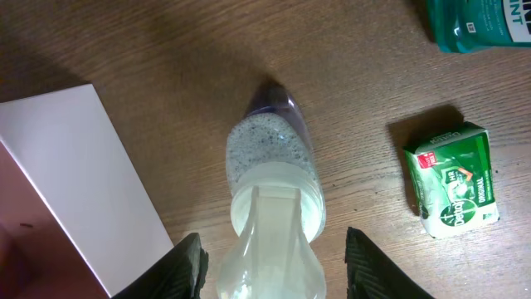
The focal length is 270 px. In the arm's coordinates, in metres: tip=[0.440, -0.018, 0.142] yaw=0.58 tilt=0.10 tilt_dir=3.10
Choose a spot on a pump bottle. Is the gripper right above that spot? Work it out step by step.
Pump bottle: at (270, 158)
Spot straight below the gripper: (262, 247)
Gap right in the image ≈ 0.000 m
Gap up in the image ≈ 0.016 m
Image right, in the arm's axes = (cos(yaw), sin(yaw)) = (cos(0.58), sin(0.58)) = (0.836, 0.548)
Image up, in the arm's axes = (-sin(yaw), cos(yaw)) = (-0.548, 0.836)
Move = gap right · image right + gap up · image up = 0.000 · (0.836, 0.548) + 0.016 · (-0.548, 0.836) = (-0.009, 0.013) m
Target = tip + move = (0.440, -0.018) + (-0.009, 0.013) = (0.431, -0.005) m
Length of the move = √((-0.009)² + 0.013²) = 0.016 m
Lined up (within 0.02 m)? 0.016 < 0.02, so yes
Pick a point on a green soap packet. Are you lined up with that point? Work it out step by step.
Green soap packet: at (452, 178)
Spot straight below the gripper: (262, 247)
Gap right in the image ≈ 0.135 m
Gap up in the image ≈ -0.027 m (measured parallel to the ground, though from here the point appears above the landing spot)
Image right, in the arm's axes = (cos(yaw), sin(yaw)) = (cos(0.58), sin(0.58)) = (0.836, 0.548)
Image up, in the arm's axes = (-sin(yaw), cos(yaw)) = (-0.548, 0.836)
Move = gap right · image right + gap up · image up = 0.135 · (0.836, 0.548) + (-0.027) · (-0.548, 0.836) = (0.128, 0.051) m
Target = tip + move = (0.440, -0.018) + (0.128, 0.051) = (0.568, 0.033) m
Length of the move = √(0.128² + 0.051²) = 0.138 m
Lined up (within 0.02 m)? 0.138 ≥ 0.02, so no
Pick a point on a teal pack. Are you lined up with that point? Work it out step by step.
Teal pack: at (481, 21)
Spot straight below the gripper: (262, 247)
Gap right in the image ≈ 0.111 m
Gap up in the image ≈ 0.079 m
Image right, in the arm's axes = (cos(yaw), sin(yaw)) = (cos(0.58), sin(0.58)) = (0.836, 0.548)
Image up, in the arm's axes = (-sin(yaw), cos(yaw)) = (-0.548, 0.836)
Move = gap right · image right + gap up · image up = 0.111 · (0.836, 0.548) + 0.079 · (-0.548, 0.836) = (0.050, 0.127) m
Target = tip + move = (0.440, -0.018) + (0.050, 0.127) = (0.490, 0.109) m
Length of the move = √(0.050² + 0.127²) = 0.136 m
Lined up (within 0.02 m)? 0.136 ≥ 0.02, so no
